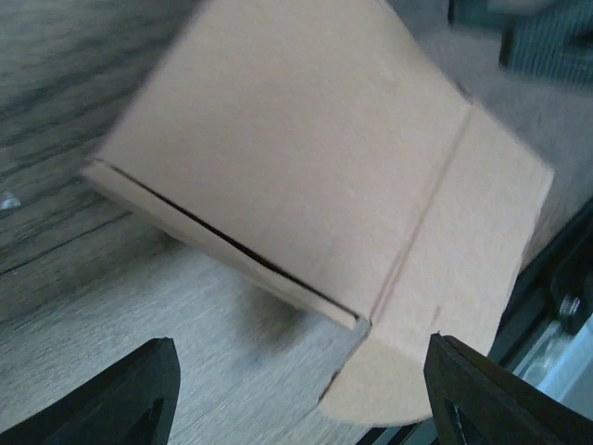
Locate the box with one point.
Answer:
[306, 176]

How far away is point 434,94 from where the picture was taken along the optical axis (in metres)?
0.144

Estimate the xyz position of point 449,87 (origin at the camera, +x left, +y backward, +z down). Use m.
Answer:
(-0.061, -0.148, -0.056)

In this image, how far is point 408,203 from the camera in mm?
139

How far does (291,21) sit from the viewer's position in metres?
0.119

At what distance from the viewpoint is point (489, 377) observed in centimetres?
6.8

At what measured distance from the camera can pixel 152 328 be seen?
0.157 m

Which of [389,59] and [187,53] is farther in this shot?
[389,59]

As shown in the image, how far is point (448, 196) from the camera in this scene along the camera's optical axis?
14.7cm

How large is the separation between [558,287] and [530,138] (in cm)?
12.6

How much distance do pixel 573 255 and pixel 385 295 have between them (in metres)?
0.270

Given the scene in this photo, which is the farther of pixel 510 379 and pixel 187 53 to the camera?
pixel 187 53

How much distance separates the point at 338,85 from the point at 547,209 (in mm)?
272

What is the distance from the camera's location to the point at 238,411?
0.582ft

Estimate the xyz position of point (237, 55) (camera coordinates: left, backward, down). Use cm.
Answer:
(1.9, -11.2, -5.3)

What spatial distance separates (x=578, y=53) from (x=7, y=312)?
0.214 m

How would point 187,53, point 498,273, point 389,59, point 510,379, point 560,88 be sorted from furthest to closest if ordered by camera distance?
1. point 560,88
2. point 498,273
3. point 389,59
4. point 187,53
5. point 510,379

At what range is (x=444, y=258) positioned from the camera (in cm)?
14.5
